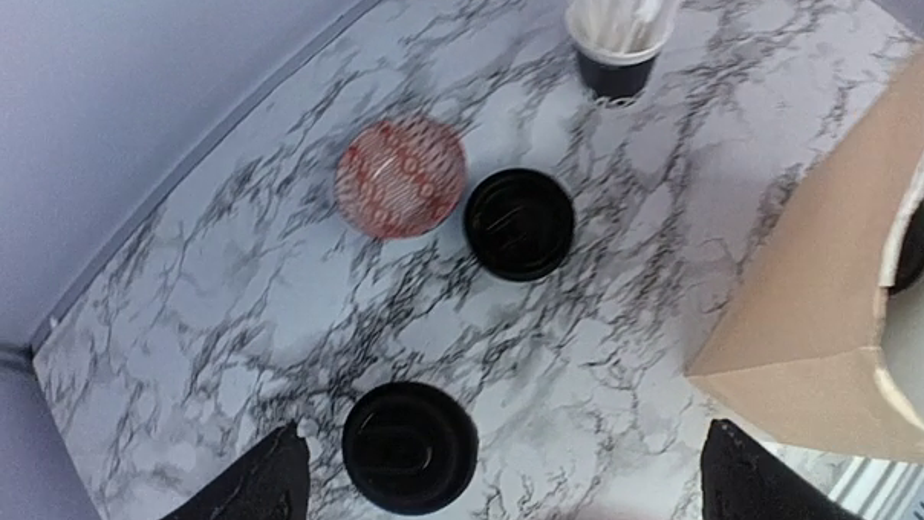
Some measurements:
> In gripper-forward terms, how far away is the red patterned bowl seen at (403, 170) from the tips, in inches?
around 14.7 inches
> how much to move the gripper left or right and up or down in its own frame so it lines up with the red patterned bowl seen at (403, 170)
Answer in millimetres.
left: 91 millimetres, down: 93 millimetres
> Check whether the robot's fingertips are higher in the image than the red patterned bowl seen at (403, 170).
no
